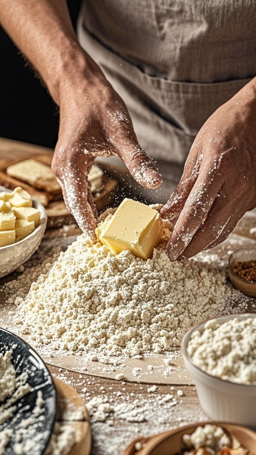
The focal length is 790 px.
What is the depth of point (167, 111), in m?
1.096
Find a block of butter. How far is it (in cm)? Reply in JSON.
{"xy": [133, 229], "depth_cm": 85.0}
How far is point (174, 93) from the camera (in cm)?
106.6
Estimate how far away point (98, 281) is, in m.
0.837
